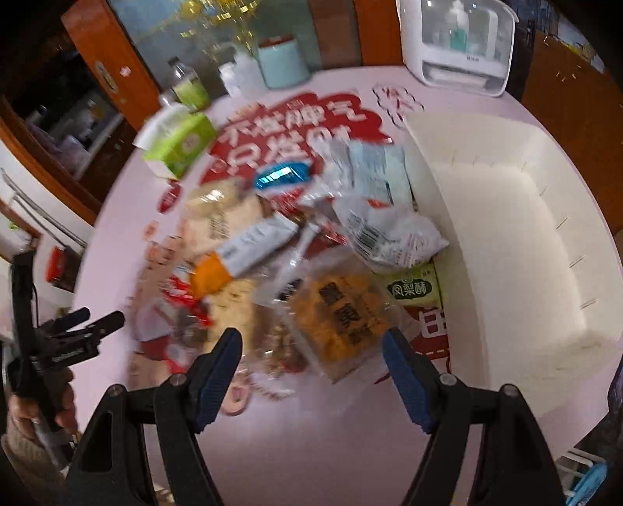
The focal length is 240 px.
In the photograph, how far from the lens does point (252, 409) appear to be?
20.3cm

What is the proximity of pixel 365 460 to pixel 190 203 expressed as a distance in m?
0.359

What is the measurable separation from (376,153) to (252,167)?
0.624 feet

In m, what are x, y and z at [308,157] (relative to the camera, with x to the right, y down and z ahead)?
(-0.006, -0.165, 0.327)

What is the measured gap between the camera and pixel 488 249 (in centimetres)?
21.7

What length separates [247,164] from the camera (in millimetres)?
347

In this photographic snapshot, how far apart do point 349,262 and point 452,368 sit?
0.140 m

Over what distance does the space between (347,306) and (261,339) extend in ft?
0.275

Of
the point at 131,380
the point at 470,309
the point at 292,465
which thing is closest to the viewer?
the point at 470,309

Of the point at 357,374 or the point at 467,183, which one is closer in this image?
the point at 357,374

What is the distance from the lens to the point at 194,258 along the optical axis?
0.284 metres

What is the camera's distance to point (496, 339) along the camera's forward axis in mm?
179

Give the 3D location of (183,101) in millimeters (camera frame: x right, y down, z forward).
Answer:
(-341, -443, 445)

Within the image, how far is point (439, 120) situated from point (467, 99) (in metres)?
0.311

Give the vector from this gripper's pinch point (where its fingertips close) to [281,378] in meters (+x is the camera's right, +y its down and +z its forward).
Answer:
(-0.027, 0.058, 0.057)

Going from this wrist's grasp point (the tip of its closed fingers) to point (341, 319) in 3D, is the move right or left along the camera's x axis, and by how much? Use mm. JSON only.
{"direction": "right", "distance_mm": 21}

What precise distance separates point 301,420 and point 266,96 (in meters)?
0.625

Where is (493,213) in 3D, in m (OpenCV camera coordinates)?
(0.230, -0.070, 0.232)

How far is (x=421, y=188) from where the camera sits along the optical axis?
22.0 centimetres

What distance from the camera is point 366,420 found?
0.181 metres

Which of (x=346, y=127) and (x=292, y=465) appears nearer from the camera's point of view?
(x=292, y=465)

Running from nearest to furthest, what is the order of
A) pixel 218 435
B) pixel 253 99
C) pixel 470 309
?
pixel 470 309 < pixel 218 435 < pixel 253 99

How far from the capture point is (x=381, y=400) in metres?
0.186

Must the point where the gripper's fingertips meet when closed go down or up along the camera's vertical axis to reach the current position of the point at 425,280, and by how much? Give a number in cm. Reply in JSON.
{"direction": "up", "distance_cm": 2.5}

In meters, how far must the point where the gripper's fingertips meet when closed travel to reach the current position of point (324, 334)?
0.051

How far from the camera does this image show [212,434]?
7.69 inches

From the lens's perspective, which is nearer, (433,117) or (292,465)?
(292,465)
